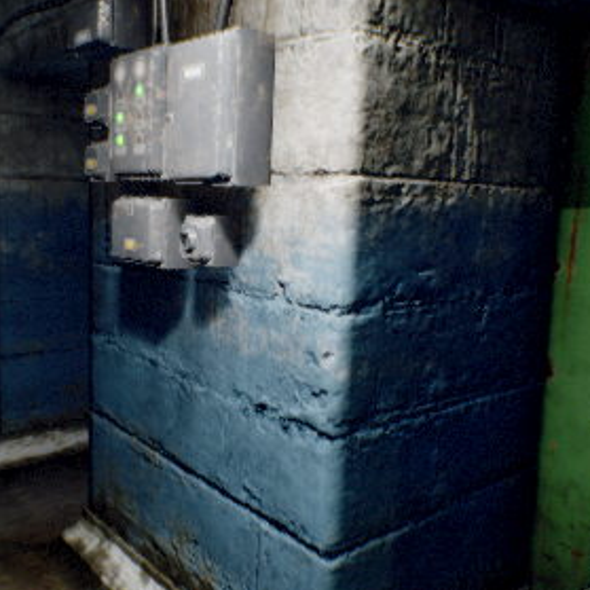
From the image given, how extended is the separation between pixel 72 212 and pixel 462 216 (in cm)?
250

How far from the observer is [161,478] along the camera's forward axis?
7.89ft

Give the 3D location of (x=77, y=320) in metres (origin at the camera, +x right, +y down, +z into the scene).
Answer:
(-1.29, 0.15, 3.88)

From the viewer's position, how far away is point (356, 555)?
6.19 ft

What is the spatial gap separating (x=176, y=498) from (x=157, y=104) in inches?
52.2

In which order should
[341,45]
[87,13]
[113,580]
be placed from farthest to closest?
1. [113,580]
2. [87,13]
3. [341,45]

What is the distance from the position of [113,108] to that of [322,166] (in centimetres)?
84

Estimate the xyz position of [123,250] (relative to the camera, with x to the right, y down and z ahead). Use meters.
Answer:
(-0.57, -0.15, 2.16)

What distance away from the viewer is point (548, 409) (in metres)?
2.46

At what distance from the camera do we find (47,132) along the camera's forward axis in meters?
3.60

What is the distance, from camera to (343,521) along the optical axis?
183cm

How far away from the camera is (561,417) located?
2.43 m

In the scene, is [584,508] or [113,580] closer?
[584,508]

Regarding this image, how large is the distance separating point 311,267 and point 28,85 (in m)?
2.51

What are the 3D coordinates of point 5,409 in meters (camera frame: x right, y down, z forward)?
(-1.63, 0.64, 3.66)

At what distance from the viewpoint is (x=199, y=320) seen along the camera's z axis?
216 centimetres

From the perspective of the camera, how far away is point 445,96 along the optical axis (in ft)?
6.14

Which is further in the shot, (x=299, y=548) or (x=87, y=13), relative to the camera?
(x=87, y=13)

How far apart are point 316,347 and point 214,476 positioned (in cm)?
66

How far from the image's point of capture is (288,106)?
1787mm

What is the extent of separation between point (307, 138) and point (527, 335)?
3.58ft

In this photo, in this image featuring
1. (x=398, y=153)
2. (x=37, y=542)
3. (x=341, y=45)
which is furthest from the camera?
(x=37, y=542)
